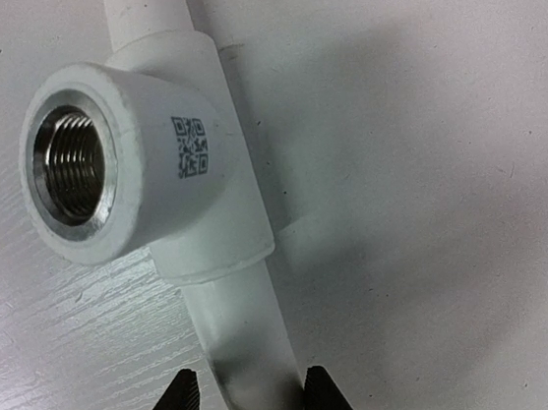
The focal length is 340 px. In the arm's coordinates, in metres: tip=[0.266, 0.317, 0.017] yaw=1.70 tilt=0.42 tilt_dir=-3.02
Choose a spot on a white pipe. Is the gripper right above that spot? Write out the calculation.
White pipe: at (233, 309)
Going straight down, the gripper lands at: (259, 380)
Error right in the picture ≈ -0.007 m
Error up in the picture ≈ 0.027 m
Picture right, in the arm's axes = (cos(yaw), sin(yaw)) = (cos(1.70), sin(1.70)) = (-0.129, 0.992)
Picture up, in the arm's axes = (-sin(yaw), cos(yaw)) = (-0.992, -0.129)
Move = error right × picture right + error up × picture up = -0.007 × (-0.129, 0.992) + 0.027 × (-0.992, -0.129) = (-0.026, -0.010) m
New position = tip + move = (0.266, 0.317) + (-0.026, -0.010) = (0.240, 0.307) m
Length of the move = √((-0.026)² + (-0.010)²) = 0.028 m
Lined up (within 0.02 m)? 0.028 ≥ 0.02, so no
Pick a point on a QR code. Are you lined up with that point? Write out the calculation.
QR code: at (190, 129)
Going straight down, the gripper lands at: (259, 380)
Error right in the picture ≈ -0.013 m
Error up in the picture ≈ 0.068 m
Picture right, in the arm's axes = (cos(yaw), sin(yaw)) = (cos(1.70), sin(1.70)) = (-0.129, 0.992)
Picture up, in the arm's axes = (-sin(yaw), cos(yaw)) = (-0.992, -0.129)
Move = error right × picture right + error up × picture up = -0.013 × (-0.129, 0.992) + 0.068 × (-0.992, -0.129) = (-0.066, -0.022) m
New position = tip + move = (0.266, 0.317) + (-0.066, -0.022) = (0.200, 0.295) m
Length of the move = √((-0.066)² + (-0.022)²) = 0.070 m
Lined up (within 0.02 m)? 0.070 ≥ 0.02, so no
